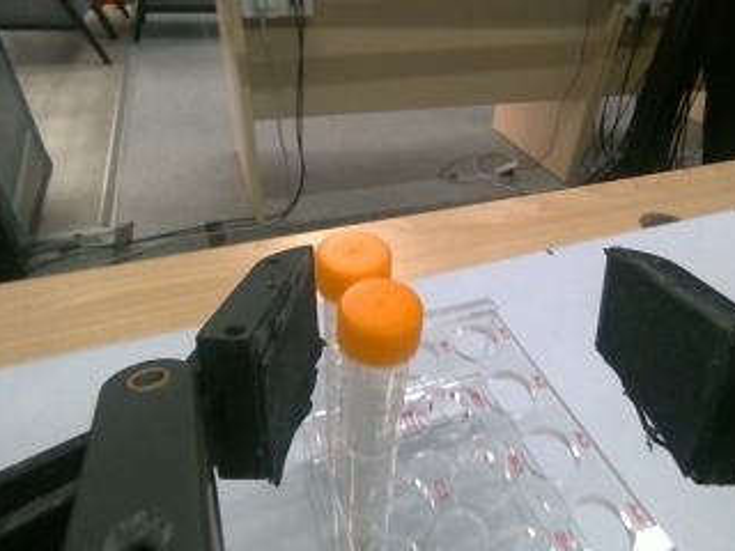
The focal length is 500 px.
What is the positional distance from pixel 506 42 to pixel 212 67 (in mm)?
1971

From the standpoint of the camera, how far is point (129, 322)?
1.028 feet

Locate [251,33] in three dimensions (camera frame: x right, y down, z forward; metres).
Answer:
(-0.286, -0.604, 1.264)

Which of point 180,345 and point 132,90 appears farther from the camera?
point 132,90

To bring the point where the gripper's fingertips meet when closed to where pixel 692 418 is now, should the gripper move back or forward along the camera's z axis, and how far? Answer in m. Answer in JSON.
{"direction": "back", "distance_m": 0.034}

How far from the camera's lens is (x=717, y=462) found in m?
0.074

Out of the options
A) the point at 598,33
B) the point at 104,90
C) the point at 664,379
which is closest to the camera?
the point at 664,379

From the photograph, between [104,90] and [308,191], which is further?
[104,90]

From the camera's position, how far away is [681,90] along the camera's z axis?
49.78 inches

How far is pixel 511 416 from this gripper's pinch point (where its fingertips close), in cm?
6.8

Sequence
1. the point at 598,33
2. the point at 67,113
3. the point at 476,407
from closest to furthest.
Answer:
1. the point at 476,407
2. the point at 598,33
3. the point at 67,113

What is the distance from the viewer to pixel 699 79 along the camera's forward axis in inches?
49.51

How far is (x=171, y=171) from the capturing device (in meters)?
1.899

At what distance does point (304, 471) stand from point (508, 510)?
0.108 meters

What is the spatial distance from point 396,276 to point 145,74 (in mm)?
2882

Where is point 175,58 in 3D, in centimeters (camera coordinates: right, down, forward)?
(-111.4, -127.2, 300.7)

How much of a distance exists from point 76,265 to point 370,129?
1296 mm

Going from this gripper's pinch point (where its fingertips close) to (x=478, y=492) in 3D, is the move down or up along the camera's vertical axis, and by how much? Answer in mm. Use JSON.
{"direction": "down", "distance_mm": 59}

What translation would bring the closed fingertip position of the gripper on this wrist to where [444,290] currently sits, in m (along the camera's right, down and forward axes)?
(0.030, 0.007, 0.200)

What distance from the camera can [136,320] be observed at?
31.6cm

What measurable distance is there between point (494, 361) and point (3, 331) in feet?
0.950

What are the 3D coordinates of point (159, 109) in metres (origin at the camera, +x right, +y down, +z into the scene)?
(-0.948, -0.766, 2.368)

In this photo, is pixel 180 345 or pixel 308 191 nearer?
pixel 180 345

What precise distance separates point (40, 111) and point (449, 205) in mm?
1867

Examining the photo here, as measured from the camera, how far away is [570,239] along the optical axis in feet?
1.298

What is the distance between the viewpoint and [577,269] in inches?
12.99

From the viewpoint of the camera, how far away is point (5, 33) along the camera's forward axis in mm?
3238
